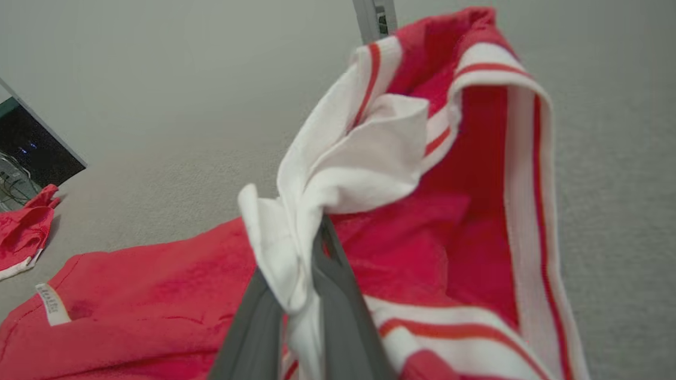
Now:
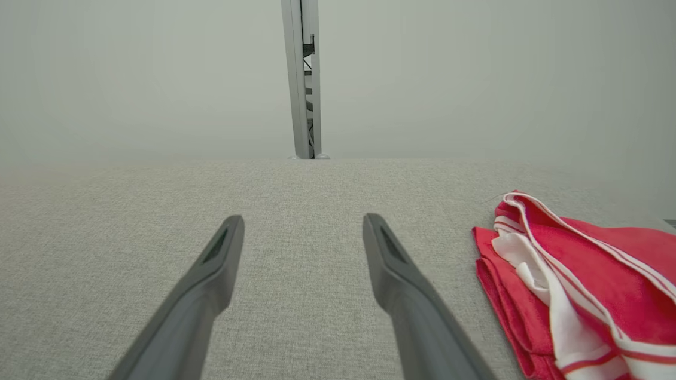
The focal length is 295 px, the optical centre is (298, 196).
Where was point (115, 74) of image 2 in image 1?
[170, 45]
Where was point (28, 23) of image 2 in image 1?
[80, 16]
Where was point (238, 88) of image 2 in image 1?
[294, 22]
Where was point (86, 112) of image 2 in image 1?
[155, 93]
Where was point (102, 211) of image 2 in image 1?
[184, 189]
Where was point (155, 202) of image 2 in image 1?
[233, 170]
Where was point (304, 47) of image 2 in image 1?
out of view
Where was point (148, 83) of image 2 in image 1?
[201, 46]
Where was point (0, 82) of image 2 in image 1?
[78, 83]
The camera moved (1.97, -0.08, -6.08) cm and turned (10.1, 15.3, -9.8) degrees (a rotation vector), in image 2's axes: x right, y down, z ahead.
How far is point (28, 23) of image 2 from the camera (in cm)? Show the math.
In image 1: (80, 16)
Lens distortion: too large to triangulate
Estimated depth ≈ 62.3 cm
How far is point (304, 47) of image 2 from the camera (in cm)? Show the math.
In image 1: out of view, so can't triangulate
Estimated depth ≈ 62.2 cm
